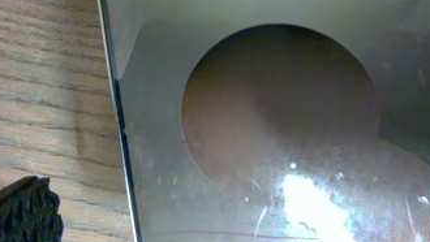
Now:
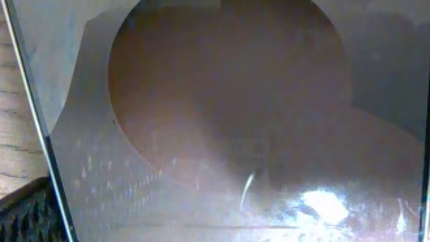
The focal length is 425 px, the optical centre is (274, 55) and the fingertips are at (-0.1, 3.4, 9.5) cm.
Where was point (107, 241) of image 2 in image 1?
out of view
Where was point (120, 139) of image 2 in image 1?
[186, 158]
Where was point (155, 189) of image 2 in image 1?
[211, 200]
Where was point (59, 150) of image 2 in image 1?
[135, 165]
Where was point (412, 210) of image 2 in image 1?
[428, 229]
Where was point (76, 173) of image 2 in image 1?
[146, 185]
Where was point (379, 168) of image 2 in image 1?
[400, 192]
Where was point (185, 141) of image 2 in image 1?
[238, 160]
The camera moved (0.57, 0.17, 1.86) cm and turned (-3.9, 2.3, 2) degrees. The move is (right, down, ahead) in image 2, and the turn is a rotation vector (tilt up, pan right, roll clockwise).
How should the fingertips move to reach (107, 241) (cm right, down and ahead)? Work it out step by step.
Same point in image 1: out of view, so can't triangulate
Depth ≈ 9.0 cm
Right of the camera = (x − centre x) × depth ÷ focal length = (107 − 274) × 9.0 ÷ 425 = -3.5 cm
Down from the camera = (y − centre y) × depth ÷ focal length = (241 − 55) × 9.0 ÷ 425 = 3.9 cm
From the fingertips = (right, down, depth) − fingertips = (-3.5, 3.9, 9.0) − (-0.1, 3.4, 9.5) = (-3.4, 0.5, -0.5) cm
Between the fingers? maybe
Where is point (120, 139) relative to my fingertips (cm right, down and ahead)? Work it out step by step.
Same point in image 1: (186, 158)
Lens distortion: small
With the camera's turn undone = (186, 158) rotated by (3.9, -2.3, -2) degrees = (173, 132)
Parallax in x = 173 − 120 = 53 px
Pixels from centre = 173 − 274 = -101 px
Depth = (focal length × move right − pixels from centre × move ahead) ÷ parallax = (425 × 0.57 − (-101) × 1.86) ÷ 53 = (242.25 − (-187.86)) ÷ 53 = 430.11 ÷ 53 = 8.1 cm
Right of the camera = (x − centre x) × depth ÷ focal length = (120 − 274) × 8.1 ÷ 425 = -2.9 cm
Down from the camera = (y − centre y) × depth ÷ focal length = (139 − 55) × 8.1 ÷ 425 = 1.6 cm
From the fingertips = (right, down, depth) − fingertips = (-2.9, 1.6, 8.1) − (-0.1, 3.4, 9.5) = (-2.8, -1.8, -1.4) cm
Between the fingers? no
